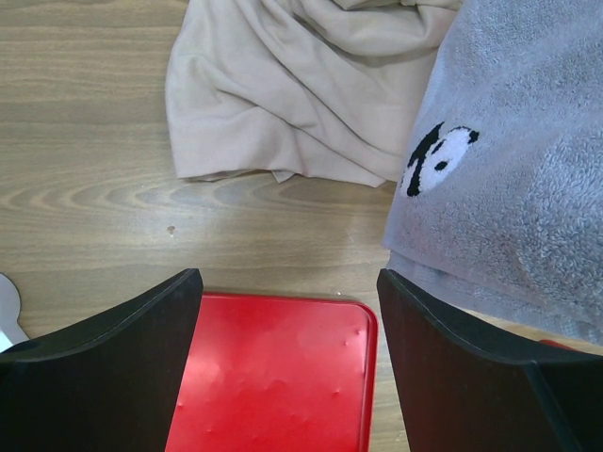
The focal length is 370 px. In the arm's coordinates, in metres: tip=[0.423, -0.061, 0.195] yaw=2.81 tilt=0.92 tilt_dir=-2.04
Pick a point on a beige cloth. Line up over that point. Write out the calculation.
Beige cloth: at (284, 87)
Spot straight below the gripper: (260, 259)
Gap right in the picture ≈ 0.017 m
Gap up in the picture ≈ 0.140 m
Picture right, in the arm's axes = (cos(yaw), sin(yaw)) = (cos(2.81), sin(2.81)) = (-0.946, 0.326)
Picture up, in the arm's axes = (-sin(yaw), cos(yaw)) = (-0.326, -0.946)
Move = gap right × picture right + gap up × picture up = 0.017 × (-0.946, 0.326) + 0.140 × (-0.326, -0.946) = (-0.062, -0.127) m
New position = tip + move = (0.423, -0.061) + (-0.062, -0.127) = (0.361, -0.188) m
Length of the move = √((-0.062)² + (-0.127)²) = 0.141 m
Lined up to begin with (within 0.02 m)? 0.141 ≥ 0.02, so no
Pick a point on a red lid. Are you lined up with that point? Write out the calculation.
Red lid: at (279, 377)
Spot straight below the gripper: (260, 259)
Gap right in the picture ≈ 0.016 m
Gap up in the picture ≈ -0.104 m
Picture right, in the arm's axes = (cos(yaw), sin(yaw)) = (cos(2.81), sin(2.81)) = (-0.946, 0.326)
Picture up, in the arm's axes = (-sin(yaw), cos(yaw)) = (-0.326, -0.946)
Move = gap right × picture right + gap up × picture up = 0.016 × (-0.946, 0.326) + (-0.104) × (-0.326, -0.946) = (0.019, 0.104) m
New position = tip + move = (0.423, -0.061) + (0.019, 0.104) = (0.442, 0.043) m
Length of the move = √(0.019² + 0.104²) = 0.106 m
Lined up (within 0.02 m)? 0.106 ≥ 0.02, so no
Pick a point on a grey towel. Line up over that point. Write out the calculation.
Grey towel: at (495, 225)
Spot straight below the gripper: (260, 259)
Gap right in the picture ≈ 0.067 m
Gap up in the picture ≈ 0.019 m
Picture right, in the arm's axes = (cos(yaw), sin(yaw)) = (cos(2.81), sin(2.81)) = (-0.946, 0.326)
Picture up, in the arm's axes = (-sin(yaw), cos(yaw)) = (-0.326, -0.946)
Move = gap right × picture right + gap up × picture up = 0.067 × (-0.946, 0.326) + 0.019 × (-0.326, -0.946) = (-0.070, 0.004) m
New position = tip + move = (0.423, -0.061) + (-0.070, 0.004) = (0.353, -0.057) m
Length of the move = √((-0.070)² + 0.004²) = 0.070 m
Lined up to begin with (within 0.02 m)? 0.070 ≥ 0.02, so no
